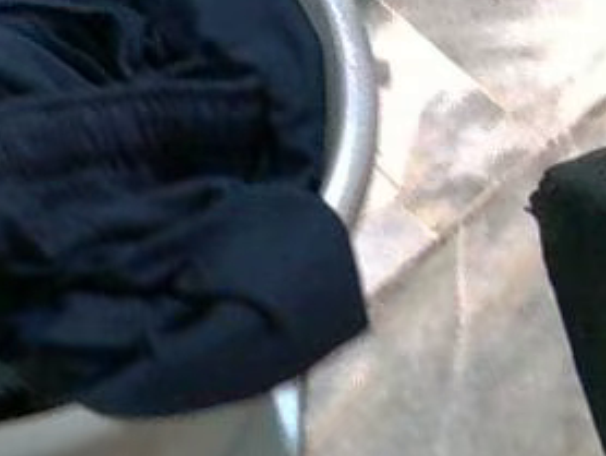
- The surface at (441, 20) is how far from the camera?
- 116.6 cm
- Camera-to-surface at (563, 36) range?
- 116.3 cm
- Check: the surface at (201, 337) nearer than 13 cm to camera? Yes or no?
- No
- Estimate the distance between the camera and the surface at (38, 450).
- 29.0 cm
- I want to know how far the surface at (563, 36) is from the surface at (441, 260).
- 37.3 cm
